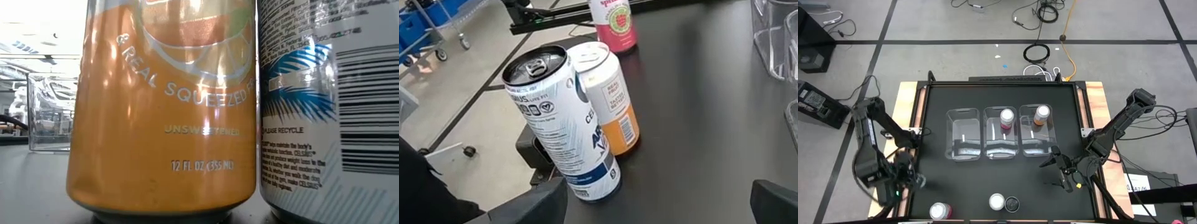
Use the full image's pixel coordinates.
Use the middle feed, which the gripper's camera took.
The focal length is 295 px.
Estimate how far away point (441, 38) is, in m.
3.613
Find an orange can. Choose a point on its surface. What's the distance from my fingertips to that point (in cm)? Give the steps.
Where the fingertips would meet: pixel (660, 186), depth ≈ 10.9 cm
Orange can: pixel (609, 99), depth ≈ 30.3 cm
Forward = object depth - fingertip depth = 30.3 - 10.9 = 19.4 cm
Right of the fingertips ≈ -3.4 cm
Down from the fingertips ≈ -5.7 cm
Straight-line distance = √(forward² + right² + down²) = √(19.4² + (-3.4)² + (-5.7)²) = 20.5 cm
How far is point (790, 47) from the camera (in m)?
0.274
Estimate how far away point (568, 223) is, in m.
0.320
